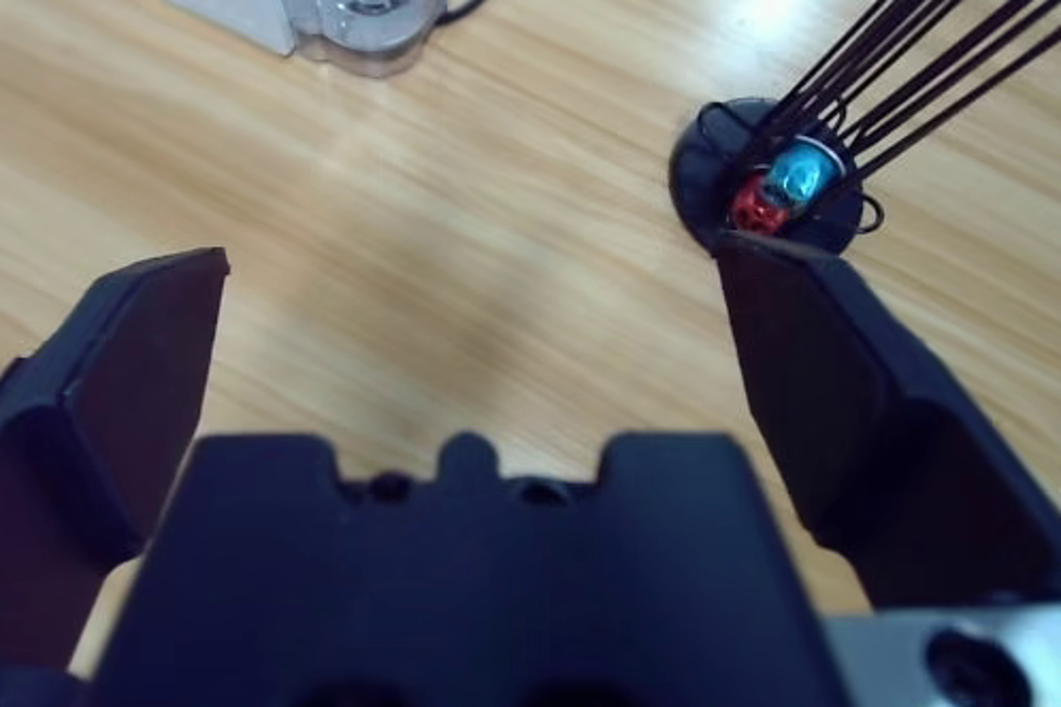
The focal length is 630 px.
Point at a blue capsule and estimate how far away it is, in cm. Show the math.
Pixel: (804, 169)
Edges: (780, 154), (819, 194)
Apparent size = sqrt((819 - 780)**2 + (194 - 154)**2) = 56 px
Real size ~ 2.7 cm
Distance from the camera = focal length * real size / apparent size = 630 * 2.7 / 56 = 30.4 cm
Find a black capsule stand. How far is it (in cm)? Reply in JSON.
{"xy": [706, 175], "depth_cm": 36.0}
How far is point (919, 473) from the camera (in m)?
0.076
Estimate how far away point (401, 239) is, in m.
0.347
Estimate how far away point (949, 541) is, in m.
0.071
